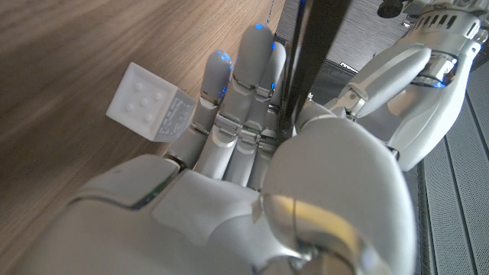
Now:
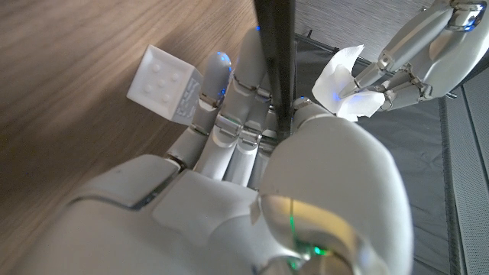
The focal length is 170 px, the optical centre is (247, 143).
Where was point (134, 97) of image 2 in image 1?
[113, 115]
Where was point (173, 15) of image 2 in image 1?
[157, 32]
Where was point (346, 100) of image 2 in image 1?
hidden
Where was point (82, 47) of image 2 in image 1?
[56, 70]
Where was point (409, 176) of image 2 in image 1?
hidden
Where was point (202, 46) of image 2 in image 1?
[189, 58]
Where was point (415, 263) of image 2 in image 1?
hidden
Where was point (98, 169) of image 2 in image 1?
[74, 189]
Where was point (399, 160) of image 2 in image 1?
hidden
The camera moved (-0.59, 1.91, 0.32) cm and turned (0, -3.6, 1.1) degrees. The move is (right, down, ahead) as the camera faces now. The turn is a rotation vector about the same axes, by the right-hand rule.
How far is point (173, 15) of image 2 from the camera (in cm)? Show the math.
Same point in image 1: (157, 32)
Lens distortion: small, but non-square pixels can throw off triangulation
Depth ≈ 17.8 cm
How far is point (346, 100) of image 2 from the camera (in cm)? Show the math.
Same point in image 1: hidden, so can't triangulate
Depth ≈ 25.9 cm
